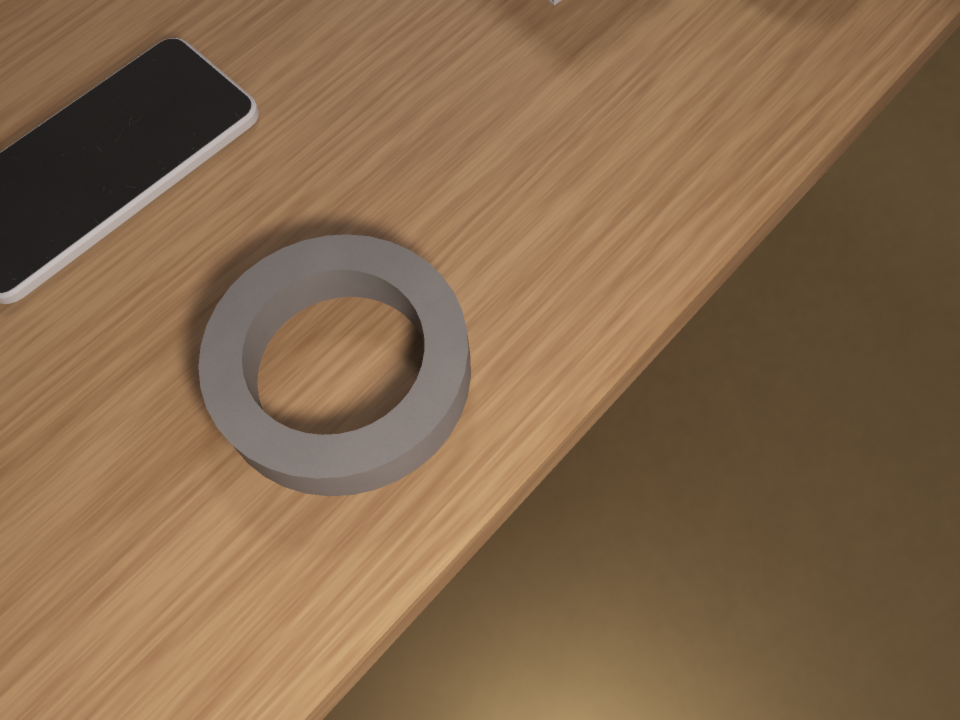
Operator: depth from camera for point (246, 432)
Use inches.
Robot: Approx. 14.0 inches.
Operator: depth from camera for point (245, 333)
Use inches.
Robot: Approx. 14.7 inches.
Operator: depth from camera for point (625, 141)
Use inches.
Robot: Approx. 17.2 inches.
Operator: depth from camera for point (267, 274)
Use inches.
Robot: Approx. 15.2 inches.
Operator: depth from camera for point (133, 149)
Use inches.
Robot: Approx. 17.3 inches.
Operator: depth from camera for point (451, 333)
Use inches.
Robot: Approx. 14.6 inches.
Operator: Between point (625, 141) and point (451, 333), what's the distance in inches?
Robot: Approx. 5.7 inches.
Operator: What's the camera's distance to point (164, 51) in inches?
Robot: Approx. 18.3 inches.
